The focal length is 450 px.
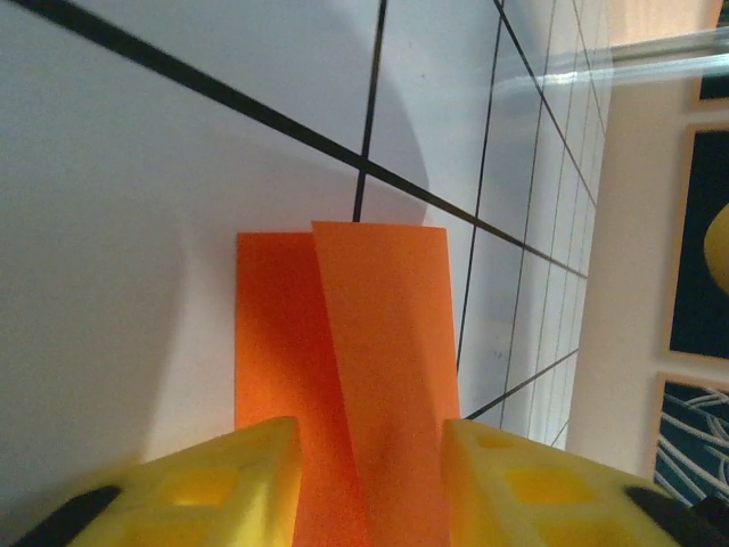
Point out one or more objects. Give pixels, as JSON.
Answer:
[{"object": "paper", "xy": [365, 342]}]

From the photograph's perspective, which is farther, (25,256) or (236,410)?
(236,410)

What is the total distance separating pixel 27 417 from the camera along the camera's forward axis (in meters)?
0.063

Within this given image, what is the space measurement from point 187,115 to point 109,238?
0.026m

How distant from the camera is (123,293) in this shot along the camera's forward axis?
0.240 ft

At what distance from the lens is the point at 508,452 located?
0.244 ft

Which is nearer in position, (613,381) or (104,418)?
(104,418)

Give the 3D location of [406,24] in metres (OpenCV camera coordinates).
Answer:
(0.014, -0.078, 0.139)

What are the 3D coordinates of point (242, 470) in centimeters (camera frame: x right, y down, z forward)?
(-1.9, 3.0, 7.0)

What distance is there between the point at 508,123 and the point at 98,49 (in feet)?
0.706

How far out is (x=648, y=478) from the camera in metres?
0.625

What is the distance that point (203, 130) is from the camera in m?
0.082

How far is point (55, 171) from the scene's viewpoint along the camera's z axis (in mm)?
63

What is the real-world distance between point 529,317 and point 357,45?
266 mm

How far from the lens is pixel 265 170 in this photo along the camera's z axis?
9.6 cm

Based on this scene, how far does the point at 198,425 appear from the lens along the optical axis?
0.089 m

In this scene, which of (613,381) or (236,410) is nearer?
(236,410)
